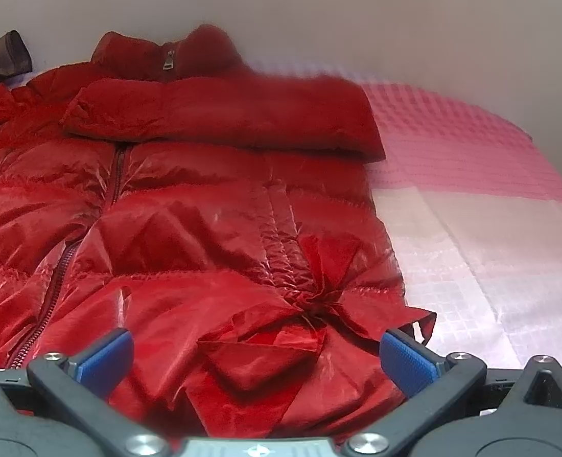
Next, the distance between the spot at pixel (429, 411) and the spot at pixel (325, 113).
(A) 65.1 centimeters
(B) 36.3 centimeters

B

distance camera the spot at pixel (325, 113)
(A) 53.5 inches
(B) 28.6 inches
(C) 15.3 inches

C

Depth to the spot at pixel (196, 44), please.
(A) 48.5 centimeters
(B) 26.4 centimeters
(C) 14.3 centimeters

A

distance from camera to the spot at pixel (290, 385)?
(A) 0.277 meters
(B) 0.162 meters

B

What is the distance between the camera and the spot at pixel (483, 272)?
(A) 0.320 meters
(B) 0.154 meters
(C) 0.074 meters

A

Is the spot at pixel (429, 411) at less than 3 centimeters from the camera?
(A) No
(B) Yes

A

